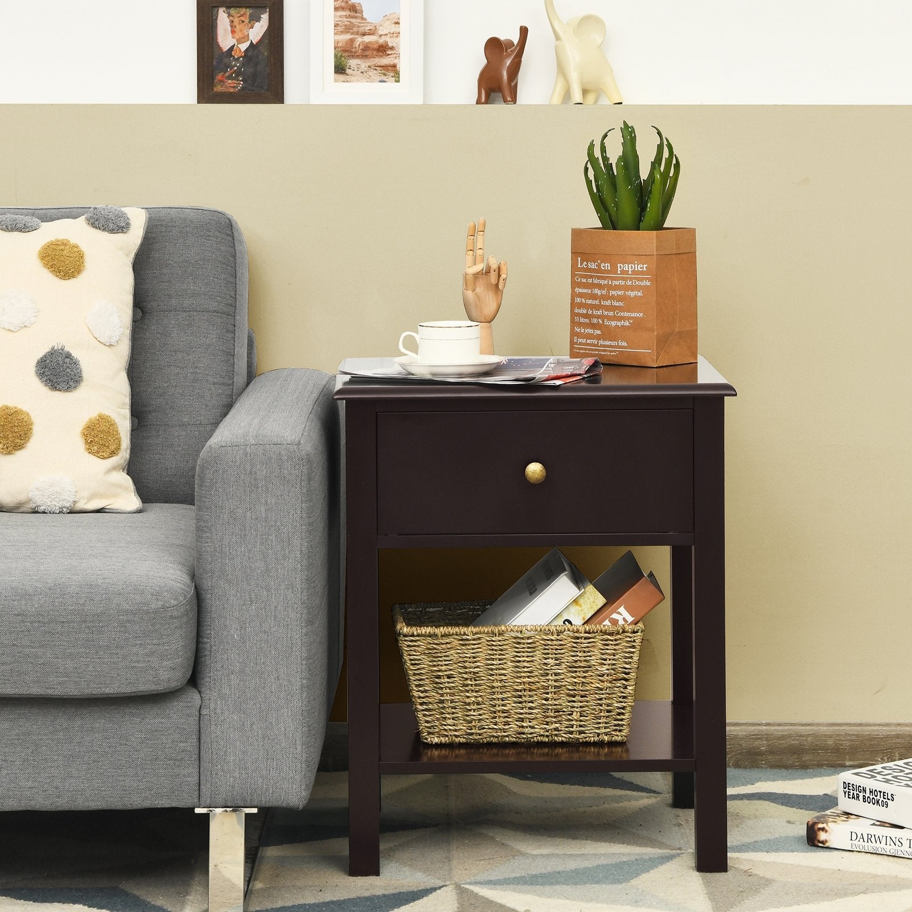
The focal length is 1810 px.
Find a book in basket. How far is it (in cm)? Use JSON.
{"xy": [615, 597], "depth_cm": 232.4}
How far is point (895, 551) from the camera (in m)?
2.632
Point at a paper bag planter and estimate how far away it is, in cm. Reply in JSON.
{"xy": [634, 296], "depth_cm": 228.2}
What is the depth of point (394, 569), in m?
2.647
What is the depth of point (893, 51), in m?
2.683
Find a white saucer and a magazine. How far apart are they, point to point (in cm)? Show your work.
White saucer: pixel (450, 369), depth ≈ 219.0 cm
Magazine: pixel (493, 377), depth ≈ 219.3 cm
Gap in the image plane ≈ 5.4 cm
Depth gap = 219.3 − 219.0 = 0.3 cm
Straight-line distance = √(gap in the image plane² + depth gap²) = √(5.4² + 0.3²) = 5.4 cm
